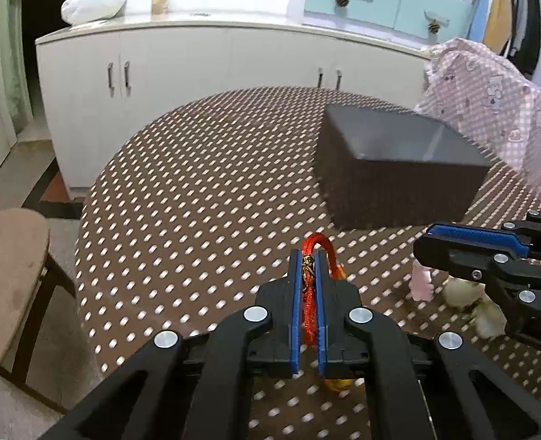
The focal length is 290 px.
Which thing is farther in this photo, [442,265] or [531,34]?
[531,34]

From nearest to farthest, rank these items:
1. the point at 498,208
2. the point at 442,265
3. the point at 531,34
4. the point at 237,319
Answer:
the point at 237,319 → the point at 442,265 → the point at 498,208 → the point at 531,34

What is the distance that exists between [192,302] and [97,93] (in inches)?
40.52

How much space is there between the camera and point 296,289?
0.094 metres

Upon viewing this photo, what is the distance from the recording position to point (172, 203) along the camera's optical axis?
0.225 metres

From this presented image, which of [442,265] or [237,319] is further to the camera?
[442,265]

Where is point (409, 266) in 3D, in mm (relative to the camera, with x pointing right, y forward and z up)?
(103, 197, -37)

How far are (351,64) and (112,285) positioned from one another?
99.4 centimetres

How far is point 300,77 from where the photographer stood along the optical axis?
90.0cm

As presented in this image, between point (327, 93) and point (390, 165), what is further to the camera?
point (327, 93)

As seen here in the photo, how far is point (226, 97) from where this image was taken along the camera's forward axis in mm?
398

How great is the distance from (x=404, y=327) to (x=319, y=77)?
936 mm

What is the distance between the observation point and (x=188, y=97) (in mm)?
915

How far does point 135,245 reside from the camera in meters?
0.190

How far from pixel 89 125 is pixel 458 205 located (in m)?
1.187

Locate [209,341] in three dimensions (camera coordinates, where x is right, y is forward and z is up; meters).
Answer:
(-0.017, 0.072, -0.033)

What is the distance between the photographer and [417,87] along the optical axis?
0.940 metres

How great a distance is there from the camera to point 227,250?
0.198 meters

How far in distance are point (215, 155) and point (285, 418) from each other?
235mm

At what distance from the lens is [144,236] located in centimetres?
19.6

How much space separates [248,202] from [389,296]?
0.130 m

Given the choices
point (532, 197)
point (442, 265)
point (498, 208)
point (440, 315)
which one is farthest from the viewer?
point (532, 197)

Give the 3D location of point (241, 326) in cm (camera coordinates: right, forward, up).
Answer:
(-0.9, 7.7, -3.0)
